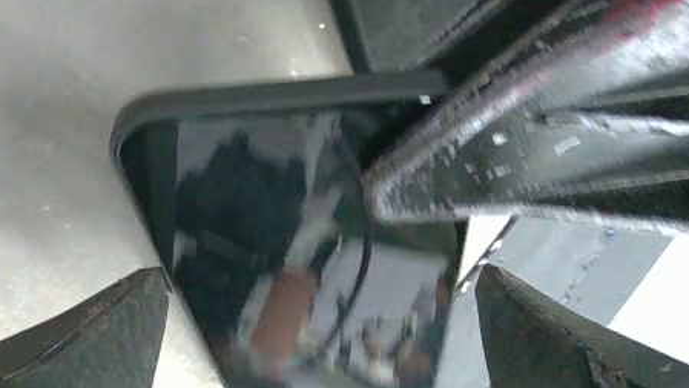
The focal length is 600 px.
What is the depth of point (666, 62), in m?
0.085
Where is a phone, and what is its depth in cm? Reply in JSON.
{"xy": [318, 304], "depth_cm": 15.3}
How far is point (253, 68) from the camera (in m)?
0.180
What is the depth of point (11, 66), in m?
0.148
